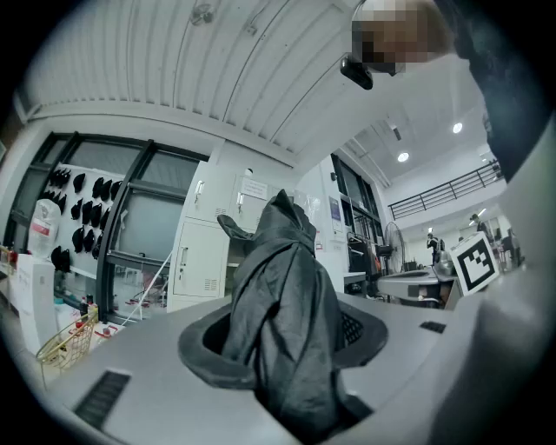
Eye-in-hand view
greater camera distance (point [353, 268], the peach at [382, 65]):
not in this picture
dark fabric (x, y):
[282, 301]
